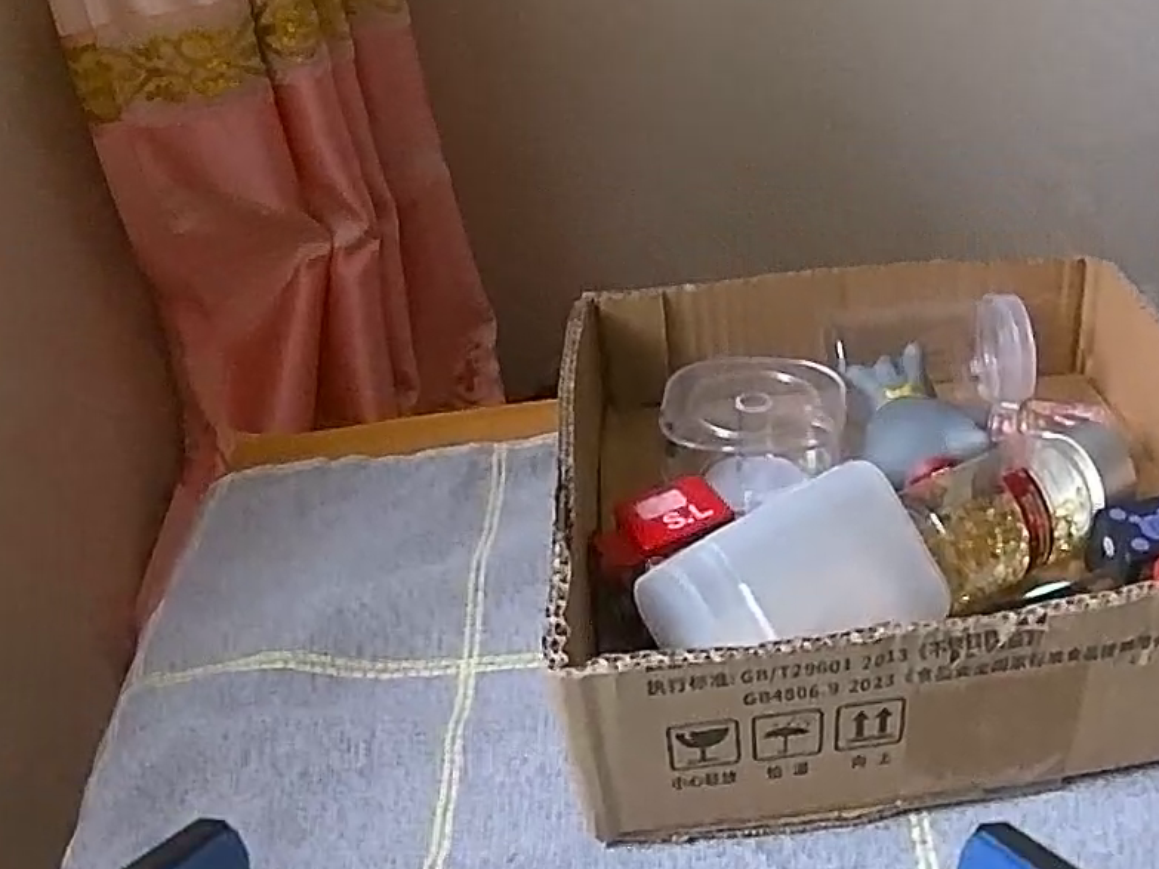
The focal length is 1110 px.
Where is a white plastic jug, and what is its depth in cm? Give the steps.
Position in the image: (834, 555)
Opposite edges: (641, 575), (920, 536)
Size in pixels = √((920 − 641)² + (575 − 536)²) = 282 px
Actual size ≈ 9.1 cm
Distance = focal length × actual size / size in pixels = 1110 × 9.1 / 282 = 35.8 cm
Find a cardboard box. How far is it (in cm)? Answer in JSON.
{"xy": [956, 709], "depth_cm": 30.6}
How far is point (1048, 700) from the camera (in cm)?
30.6
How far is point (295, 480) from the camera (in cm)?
52.4
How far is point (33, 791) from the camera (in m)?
0.642
